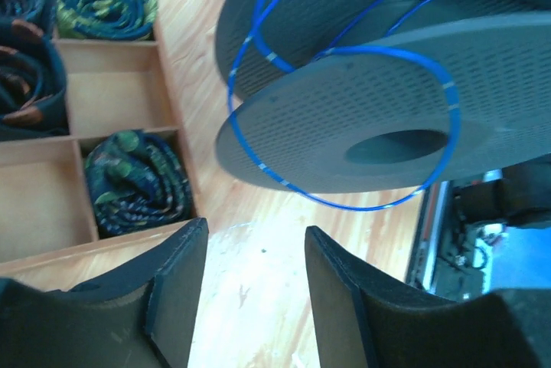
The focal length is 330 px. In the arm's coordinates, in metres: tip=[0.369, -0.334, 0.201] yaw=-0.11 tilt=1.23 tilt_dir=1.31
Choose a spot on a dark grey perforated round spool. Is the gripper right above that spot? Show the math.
Dark grey perforated round spool: at (351, 99)
Spot straight below the gripper: (178, 263)
Offset right in the picture ≈ 0.017 m
Offset up in the picture ≈ 0.041 m
Picture right, in the arm's axes = (cos(yaw), sin(yaw)) = (cos(-0.11), sin(-0.11)) = (0.994, -0.110)
Picture up, in the arm's axes = (-sin(yaw), cos(yaw)) = (0.110, 0.994)
Move = offset right * picture right + offset up * picture up = 0.017 * (0.994, -0.110) + 0.041 * (0.110, 0.994) = (0.021, 0.039) m
New position = tip + move = (0.369, -0.334) + (0.021, 0.039) = (0.390, -0.295) m
Length of the move = sqrt(0.021^2 + 0.039^2) = 0.044 m
Lined up (within 0.02 m)? 0.044 >= 0.02, so no
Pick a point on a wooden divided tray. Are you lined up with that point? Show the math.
Wooden divided tray: at (11, 212)
Spot straight below the gripper: (178, 263)
Offset right in the picture ≈ -0.139 m
Offset up in the picture ≈ 0.030 m
Picture right, in the arm's axes = (cos(yaw), sin(yaw)) = (cos(-0.11), sin(-0.11)) = (0.994, -0.110)
Picture up, in the arm's axes = (-sin(yaw), cos(yaw)) = (0.110, 0.994)
Move = offset right * picture right + offset up * picture up = -0.139 * (0.994, -0.110) + 0.030 * (0.110, 0.994) = (-0.135, 0.045) m
New position = tip + move = (0.369, -0.334) + (-0.135, 0.045) = (0.234, -0.289) m
Length of the move = sqrt((-0.135)^2 + 0.045^2) = 0.142 m
Lined up (within 0.02 m)? 0.142 >= 0.02, so no
